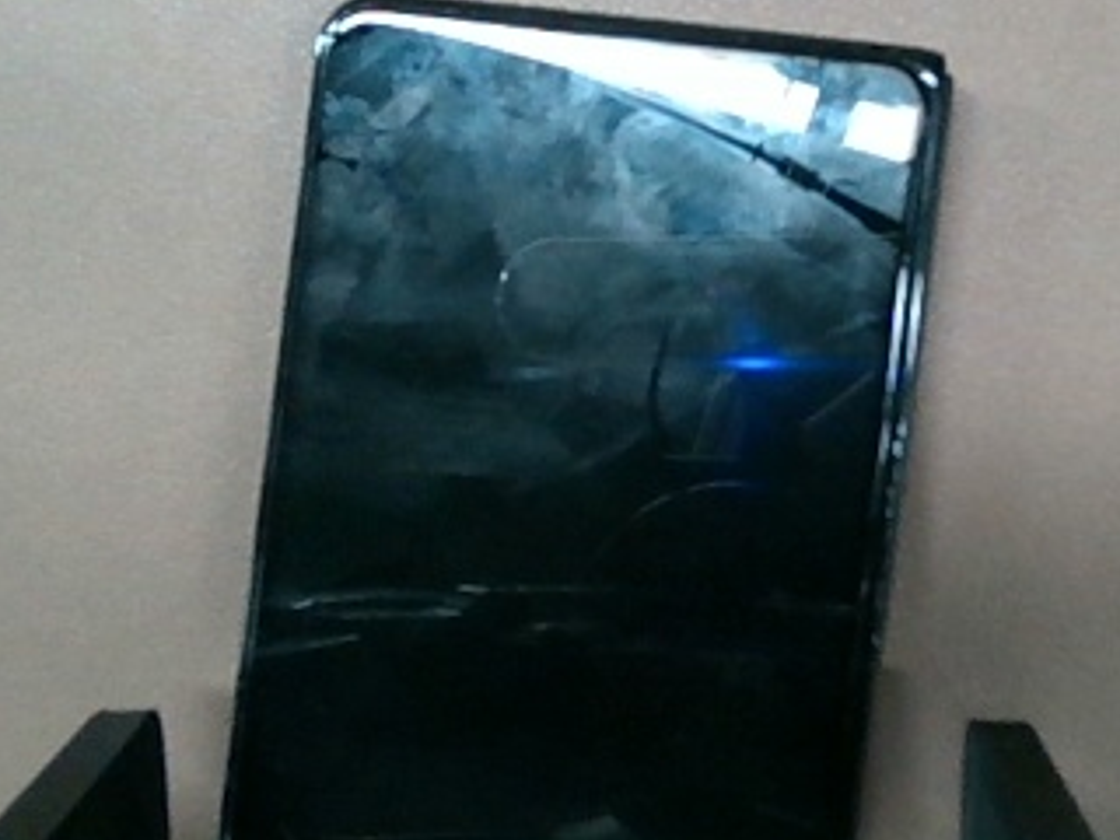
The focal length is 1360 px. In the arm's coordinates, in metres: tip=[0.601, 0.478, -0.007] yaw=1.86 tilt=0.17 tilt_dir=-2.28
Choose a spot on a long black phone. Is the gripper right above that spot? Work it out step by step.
Long black phone: pixel (575, 575)
Going straight down, the gripper lands at: (577, 754)
Offset right in the image ≈ 0.001 m
Offset up in the image ≈ 0.024 m
Image right, in the arm's axes = (cos(yaw), sin(yaw)) = (cos(1.86), sin(1.86)) = (-0.285, 0.958)
Image up, in the arm's axes = (-sin(yaw), cos(yaw)) = (-0.958, -0.285)
Move = offset right × image right + offset up × image up = 0.001 × (-0.285, 0.958) + 0.024 × (-0.958, -0.285) = (-0.023, -0.006) m
Target = tip + move = (0.601, 0.478) + (-0.023, -0.006) = (0.578, 0.472) m
Length of the move = √((-0.023)² + (-0.006)²) = 0.024 m
Lined up (within 0.02 m)? 0.024 ≥ 0.02, so no
